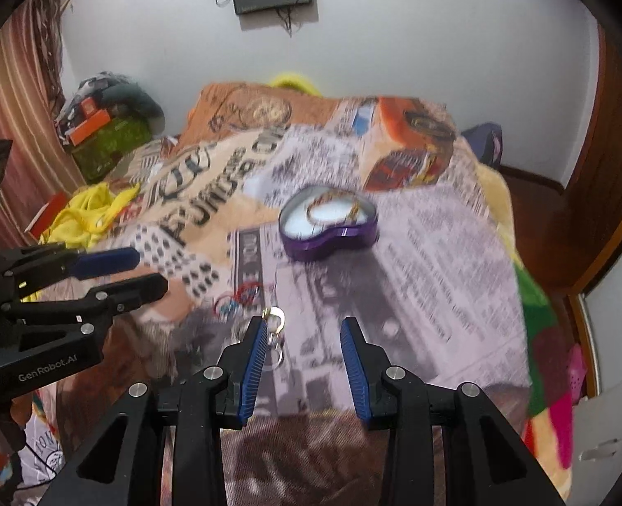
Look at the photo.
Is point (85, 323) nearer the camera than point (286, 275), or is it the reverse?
Point (85, 323).
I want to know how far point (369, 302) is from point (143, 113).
Approx. 1.823 metres.
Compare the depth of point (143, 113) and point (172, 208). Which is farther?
Point (143, 113).
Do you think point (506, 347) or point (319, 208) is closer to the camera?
Point (506, 347).
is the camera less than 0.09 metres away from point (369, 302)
No.
